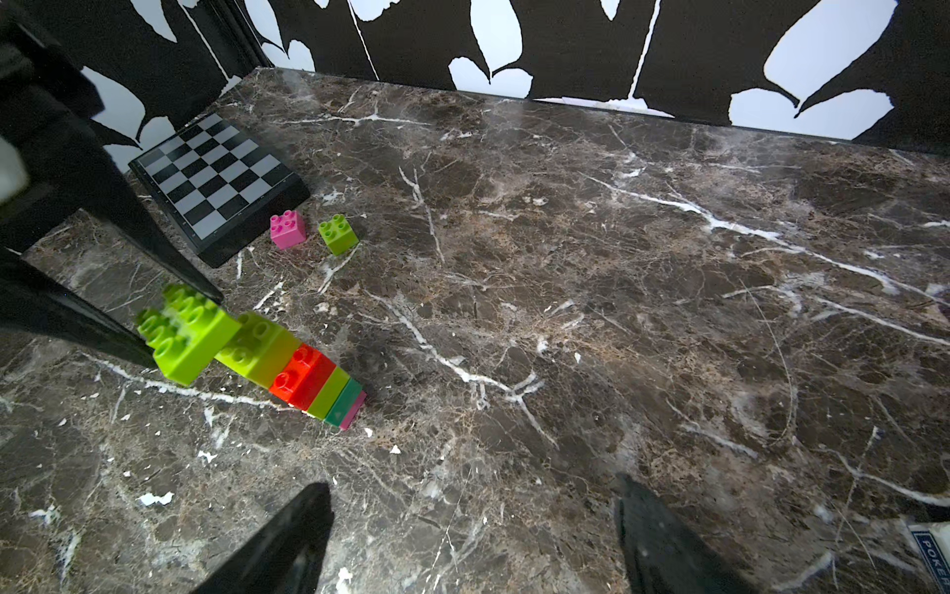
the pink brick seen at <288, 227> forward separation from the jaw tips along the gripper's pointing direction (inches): 12.4
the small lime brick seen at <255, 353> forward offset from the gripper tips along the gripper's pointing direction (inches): 3.4
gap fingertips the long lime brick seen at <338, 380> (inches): 6.4
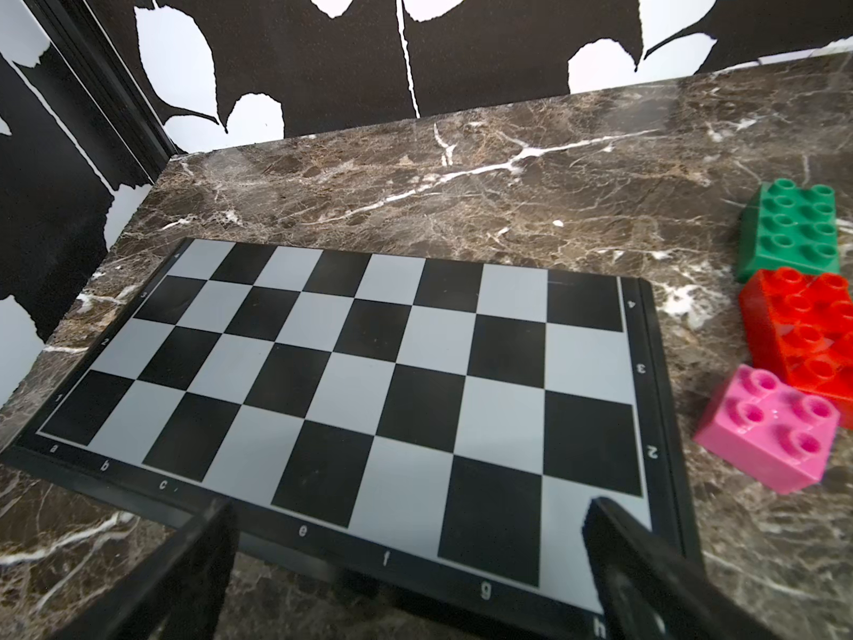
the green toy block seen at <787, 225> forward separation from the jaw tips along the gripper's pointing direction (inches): 4.9
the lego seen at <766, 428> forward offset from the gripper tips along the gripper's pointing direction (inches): 1.5
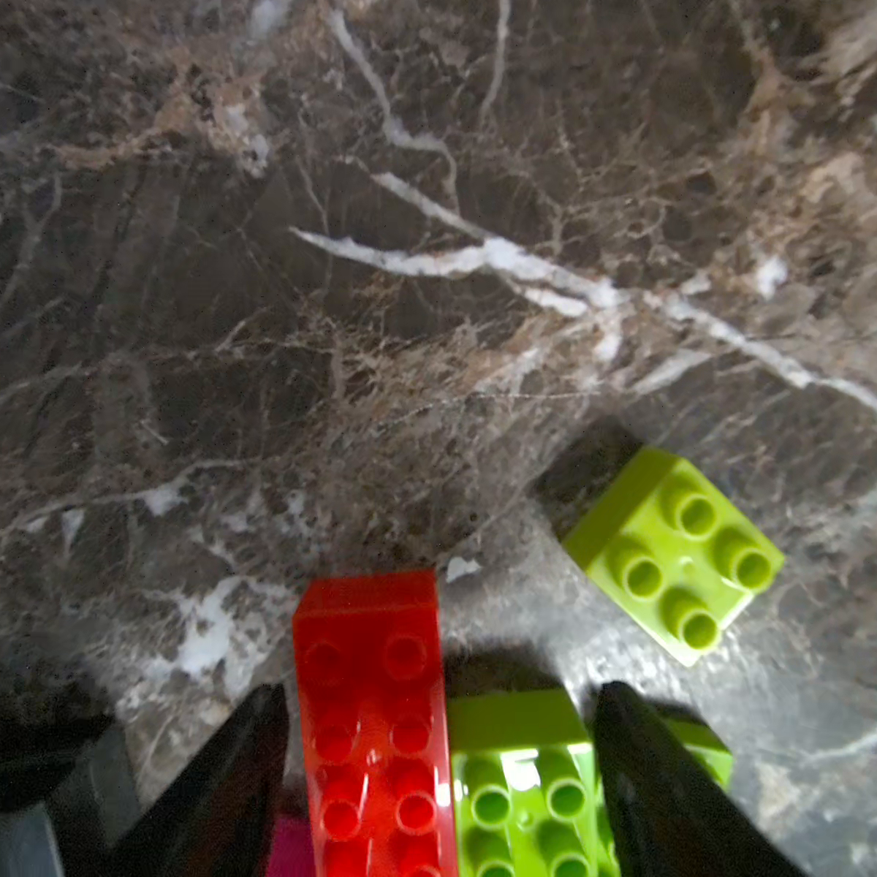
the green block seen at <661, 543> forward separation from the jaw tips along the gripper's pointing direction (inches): 0.8
